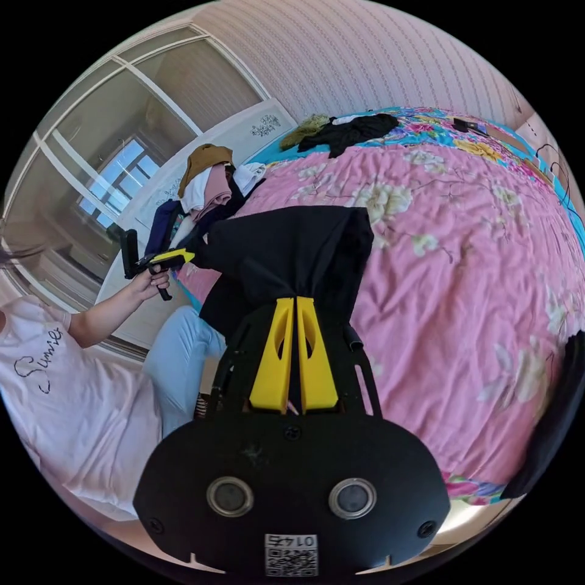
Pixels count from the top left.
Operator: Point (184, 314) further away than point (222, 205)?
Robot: no
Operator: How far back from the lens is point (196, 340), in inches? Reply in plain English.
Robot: The camera's distance to point (196, 340) comes out to 28.8 inches.
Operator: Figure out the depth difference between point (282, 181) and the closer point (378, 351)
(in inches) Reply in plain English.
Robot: Compared with point (378, 351), point (282, 181) is farther from the lens by 23.4 inches.
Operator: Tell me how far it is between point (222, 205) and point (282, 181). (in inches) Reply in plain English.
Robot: Taking depth into account, point (222, 205) and point (282, 181) are 15.7 inches apart.
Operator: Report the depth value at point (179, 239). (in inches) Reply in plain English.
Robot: From the lens, point (179, 239) is about 42.4 inches away.
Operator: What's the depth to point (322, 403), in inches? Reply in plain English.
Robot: Point (322, 403) appears at a camera distance of 2.3 inches.
